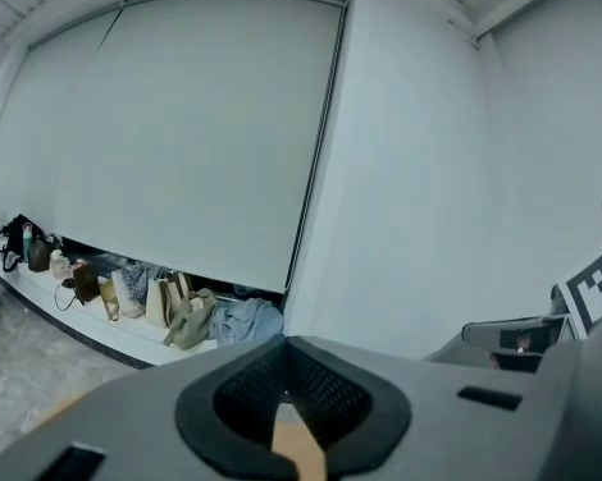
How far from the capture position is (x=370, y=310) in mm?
901

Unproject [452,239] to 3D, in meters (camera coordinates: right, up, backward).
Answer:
(0.825, 0.006, -0.918)

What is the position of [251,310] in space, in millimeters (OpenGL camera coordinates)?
(-265, -382, -996)

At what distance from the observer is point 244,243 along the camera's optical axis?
95.9 centimetres

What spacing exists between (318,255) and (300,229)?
223 mm

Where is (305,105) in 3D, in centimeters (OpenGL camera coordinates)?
(3.2, 70.9, -90.1)

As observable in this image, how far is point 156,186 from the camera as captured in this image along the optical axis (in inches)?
33.31

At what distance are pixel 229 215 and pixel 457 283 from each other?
4.375 feet

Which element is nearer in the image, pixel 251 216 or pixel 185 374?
pixel 185 374

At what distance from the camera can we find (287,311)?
0.948m

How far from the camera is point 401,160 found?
0.819 meters

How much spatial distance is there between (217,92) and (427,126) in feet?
3.580

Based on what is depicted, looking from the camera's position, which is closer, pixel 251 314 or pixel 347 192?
pixel 347 192

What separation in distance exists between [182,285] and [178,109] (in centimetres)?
96.0

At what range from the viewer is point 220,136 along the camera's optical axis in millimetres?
862

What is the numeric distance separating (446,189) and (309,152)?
0.735 meters

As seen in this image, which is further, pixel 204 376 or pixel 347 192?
pixel 347 192

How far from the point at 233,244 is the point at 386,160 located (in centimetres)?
83.5

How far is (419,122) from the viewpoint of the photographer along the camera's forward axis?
80.6 centimetres

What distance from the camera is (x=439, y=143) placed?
83.6 cm

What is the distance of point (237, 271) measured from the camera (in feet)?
3.208
